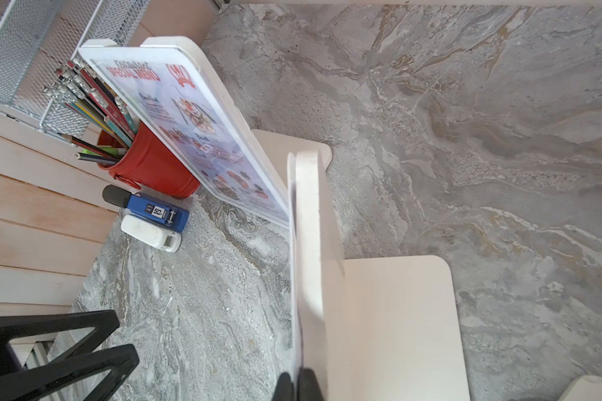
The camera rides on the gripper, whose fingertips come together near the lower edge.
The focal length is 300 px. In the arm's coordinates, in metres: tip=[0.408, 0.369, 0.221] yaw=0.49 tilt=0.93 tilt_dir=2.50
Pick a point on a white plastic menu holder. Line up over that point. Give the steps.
White plastic menu holder: pixel (376, 328)
Where the gripper would land: (314, 390)
Error right in the picture ~ -0.034 m (measured parallel to the ground, though from here the point appears right of the landing spot)
Error up in the picture ~ 0.021 m
Picture right, in the arm's axes = (cos(yaw), sin(yaw)) = (cos(0.49), sin(0.49)) = (0.882, 0.471)
Picture up, in the arm's axes = (-sin(yaw), cos(yaw)) = (-0.471, 0.882)
Move = error right * picture right + error up * picture up = -0.034 * (0.882, 0.471) + 0.021 * (-0.471, 0.882) = (-0.040, 0.003) m
Goal = tip + move = (0.408, 0.369) + (-0.040, 0.003) = (0.368, 0.372) m
Length of the move = sqrt((-0.040)**2 + 0.003**2) = 0.040 m
Lined up before moving (within 0.02 m)? 0.040 >= 0.02, so no
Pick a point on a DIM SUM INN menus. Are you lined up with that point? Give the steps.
DIM SUM INN menus: pixel (161, 76)
Where the gripper would land: (314, 390)
Error right in the picture ~ -0.125 m
Error up in the picture ~ 0.179 m
Picture right, in the arm's axes = (cos(yaw), sin(yaw)) = (cos(0.49), sin(0.49)) = (0.882, 0.471)
Picture up, in the arm's axes = (-sin(yaw), cos(yaw)) = (-0.471, 0.882)
Move = error right * picture right + error up * picture up = -0.125 * (0.882, 0.471) + 0.179 * (-0.471, 0.882) = (-0.195, 0.099) m
Goal = tip + move = (0.408, 0.369) + (-0.195, 0.099) = (0.213, 0.468) m
Length of the move = sqrt((-0.195)**2 + 0.099**2) = 0.219 m
Lined up (within 0.02 m)? 0.219 >= 0.02, so no
